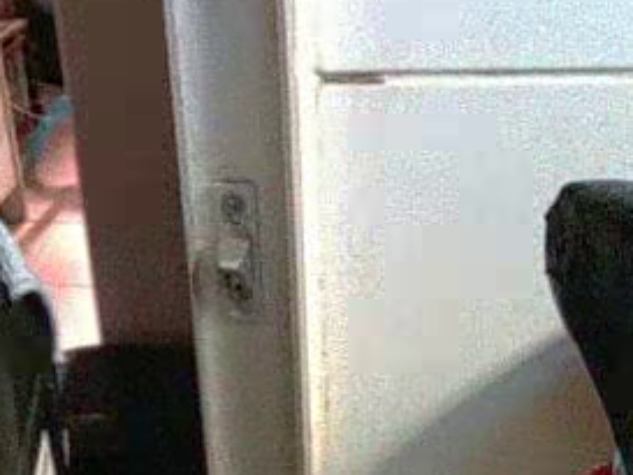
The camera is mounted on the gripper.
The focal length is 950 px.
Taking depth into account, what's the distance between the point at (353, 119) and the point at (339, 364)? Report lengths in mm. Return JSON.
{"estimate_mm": 108}
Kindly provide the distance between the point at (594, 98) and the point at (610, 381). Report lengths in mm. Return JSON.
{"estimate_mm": 256}
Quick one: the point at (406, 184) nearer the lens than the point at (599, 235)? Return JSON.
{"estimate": false}
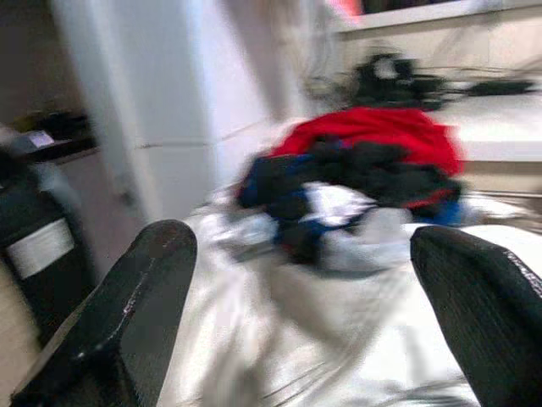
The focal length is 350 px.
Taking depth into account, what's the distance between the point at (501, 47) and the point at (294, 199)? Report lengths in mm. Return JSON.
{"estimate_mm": 883}
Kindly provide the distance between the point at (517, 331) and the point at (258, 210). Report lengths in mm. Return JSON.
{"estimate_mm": 246}
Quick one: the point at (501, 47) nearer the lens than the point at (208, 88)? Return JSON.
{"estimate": false}
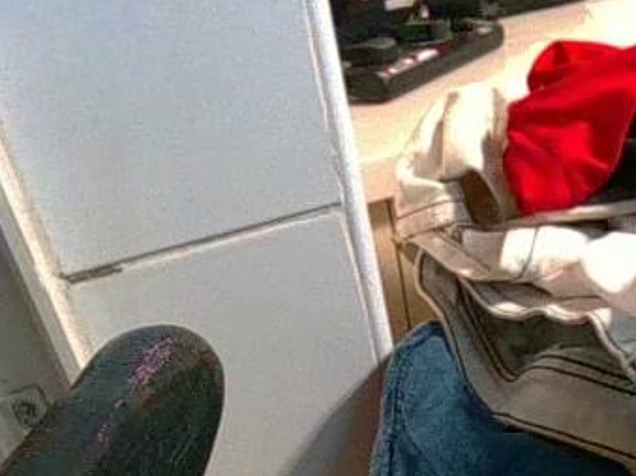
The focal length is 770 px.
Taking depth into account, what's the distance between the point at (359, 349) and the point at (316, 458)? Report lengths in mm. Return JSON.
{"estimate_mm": 60}
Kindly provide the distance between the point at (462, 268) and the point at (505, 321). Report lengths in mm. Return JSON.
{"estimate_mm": 34}
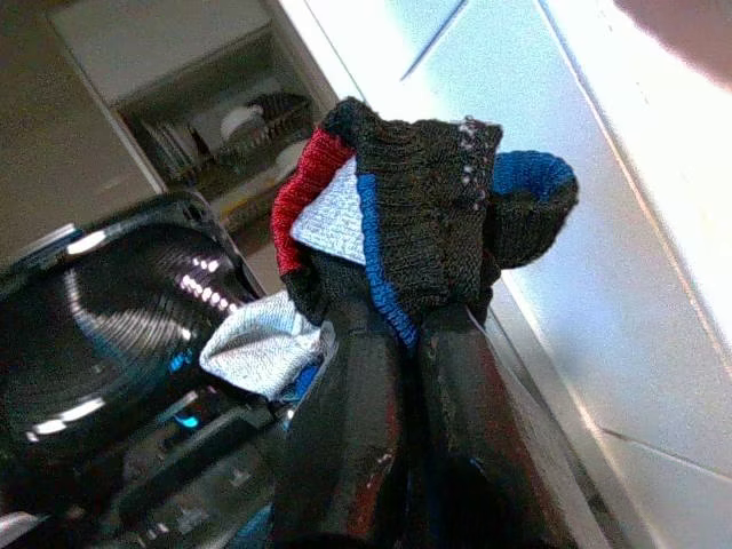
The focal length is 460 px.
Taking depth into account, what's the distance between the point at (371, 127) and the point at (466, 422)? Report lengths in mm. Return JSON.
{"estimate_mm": 60}
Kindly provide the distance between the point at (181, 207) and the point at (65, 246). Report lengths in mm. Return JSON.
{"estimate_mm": 172}
